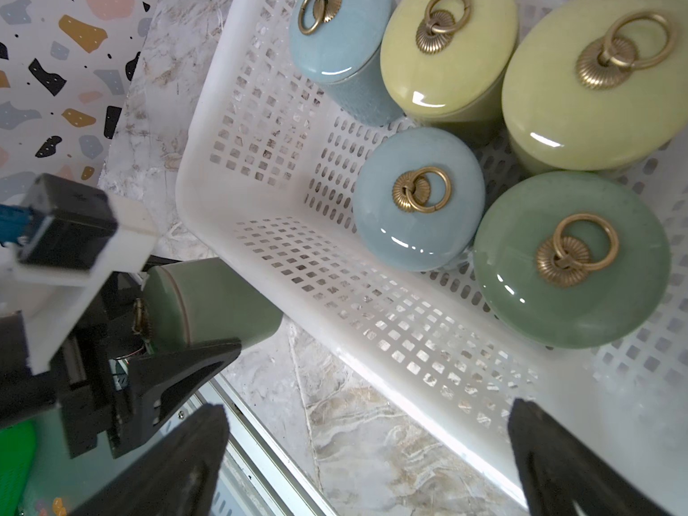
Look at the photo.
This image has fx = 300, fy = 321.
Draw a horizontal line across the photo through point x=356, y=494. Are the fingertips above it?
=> Yes.
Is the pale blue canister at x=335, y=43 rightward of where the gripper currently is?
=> No
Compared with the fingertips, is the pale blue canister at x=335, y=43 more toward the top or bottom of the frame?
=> The pale blue canister at x=335, y=43 is closer to the top edge than the fingertips.
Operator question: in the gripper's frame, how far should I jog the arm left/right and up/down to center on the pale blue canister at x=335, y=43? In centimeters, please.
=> Move 2 cm left and 11 cm up.
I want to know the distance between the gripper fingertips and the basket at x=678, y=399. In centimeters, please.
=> It measures 14 cm.
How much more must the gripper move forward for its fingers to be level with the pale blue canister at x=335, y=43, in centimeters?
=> Around 17 cm forward.
